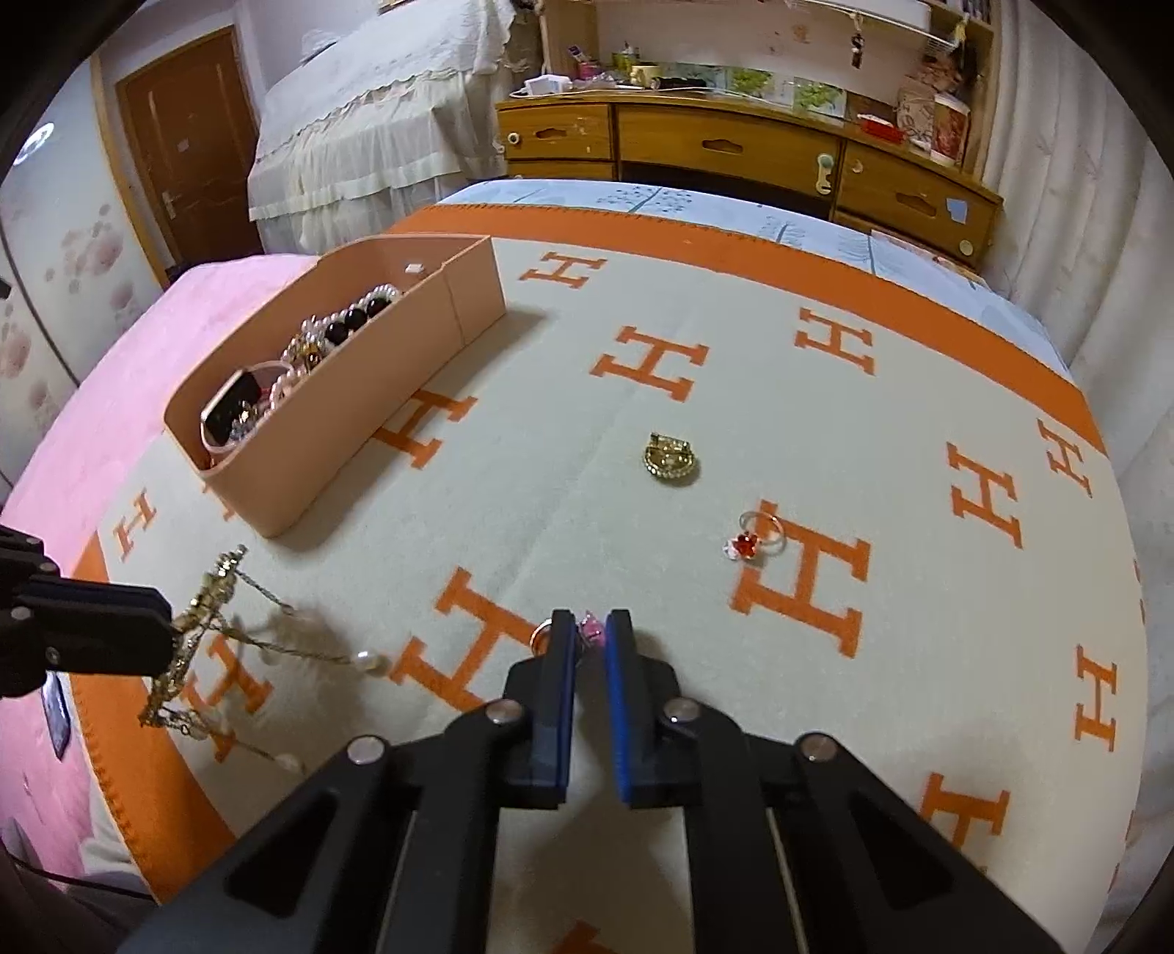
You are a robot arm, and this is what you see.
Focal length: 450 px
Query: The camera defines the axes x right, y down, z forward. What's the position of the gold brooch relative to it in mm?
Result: [29, -17, 163]
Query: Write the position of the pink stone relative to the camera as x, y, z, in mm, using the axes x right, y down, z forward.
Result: [0, 37, 131]
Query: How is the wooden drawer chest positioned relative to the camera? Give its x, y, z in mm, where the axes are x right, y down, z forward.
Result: [298, -738, 671]
